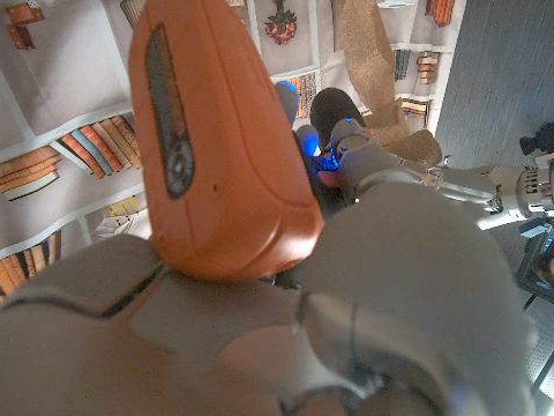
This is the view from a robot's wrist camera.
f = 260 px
What's the length of the vector from the point at [7, 49] to the point at [67, 228]? I need it in millimetres.
Answer: 317 mm
What distance separates the point at [553, 42] from the point at [111, 191]? I need it in millimetres.
Answer: 2070 mm
What's the camera depth reading for the point at [88, 82]? I need it in millimetres.
Answer: 500 mm
Q: distance between the point at [540, 83] and the point at [436, 71]? I need it in millimetres.
Answer: 938 mm
What distance is the point at [7, 49] from the camera at? I need it in millimetres.
Answer: 434 mm
Give me the depth of the point at [111, 191]. I need it in millimetres.
Answer: 567 mm
From where the camera is, is the point at [553, 42] the more distant one compared to the point at [67, 228]? Reply YES or NO.
Answer: YES
